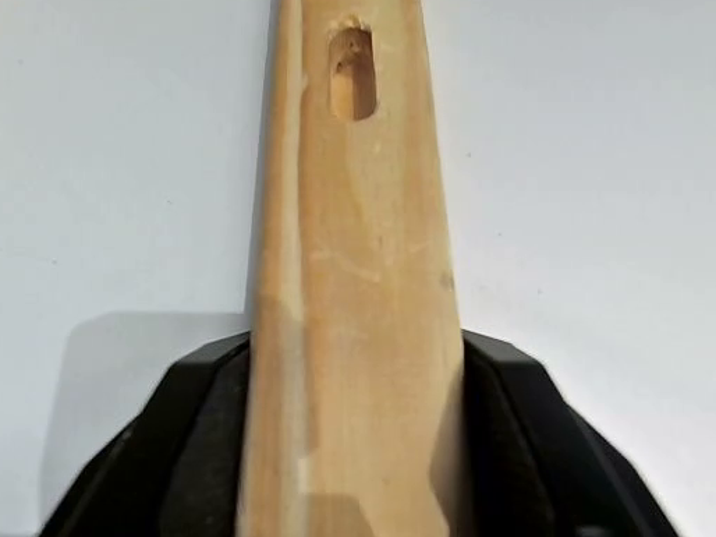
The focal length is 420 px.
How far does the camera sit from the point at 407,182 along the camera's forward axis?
0.323 ft

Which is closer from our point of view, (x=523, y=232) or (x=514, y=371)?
(x=514, y=371)

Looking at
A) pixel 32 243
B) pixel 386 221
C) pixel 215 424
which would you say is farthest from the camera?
pixel 32 243

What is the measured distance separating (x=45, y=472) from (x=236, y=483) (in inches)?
2.34

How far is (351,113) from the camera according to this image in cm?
11.3

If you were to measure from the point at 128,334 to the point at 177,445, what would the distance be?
0.063m

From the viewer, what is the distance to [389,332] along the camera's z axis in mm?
82

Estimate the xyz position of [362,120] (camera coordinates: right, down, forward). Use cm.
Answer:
(0.1, -3.5, 10.6)

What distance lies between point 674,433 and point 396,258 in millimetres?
79

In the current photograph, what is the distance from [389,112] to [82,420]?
4.16 inches

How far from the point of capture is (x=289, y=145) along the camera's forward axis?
0.102 meters

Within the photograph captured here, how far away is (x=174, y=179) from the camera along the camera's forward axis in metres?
0.128

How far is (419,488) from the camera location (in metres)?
0.068

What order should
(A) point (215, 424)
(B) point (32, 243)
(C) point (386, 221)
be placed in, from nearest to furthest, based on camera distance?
(A) point (215, 424), (C) point (386, 221), (B) point (32, 243)

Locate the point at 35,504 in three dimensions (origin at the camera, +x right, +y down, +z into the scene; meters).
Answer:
(-0.074, 0.054, 0.093)

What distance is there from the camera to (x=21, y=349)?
0.357 ft

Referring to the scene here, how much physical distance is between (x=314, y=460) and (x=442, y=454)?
0.89 inches

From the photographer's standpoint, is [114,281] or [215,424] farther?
[114,281]

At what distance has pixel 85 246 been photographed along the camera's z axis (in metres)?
0.121

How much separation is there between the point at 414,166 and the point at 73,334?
0.096 meters

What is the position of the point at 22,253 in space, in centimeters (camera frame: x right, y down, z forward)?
(-9.2, -0.4, 12.0)

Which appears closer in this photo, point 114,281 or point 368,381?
point 368,381

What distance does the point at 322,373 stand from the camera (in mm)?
78
